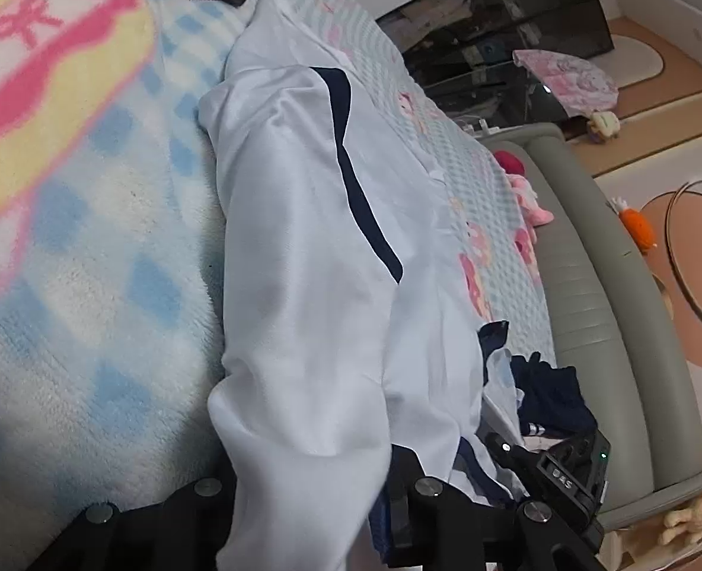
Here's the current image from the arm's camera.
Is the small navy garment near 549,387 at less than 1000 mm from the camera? yes
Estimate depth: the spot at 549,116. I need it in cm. 171.7 cm
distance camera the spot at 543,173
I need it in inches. 53.4 in
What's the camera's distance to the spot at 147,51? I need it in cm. 9.1 cm
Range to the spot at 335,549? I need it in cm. 6.1 cm
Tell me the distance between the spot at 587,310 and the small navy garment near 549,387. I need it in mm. 633 mm
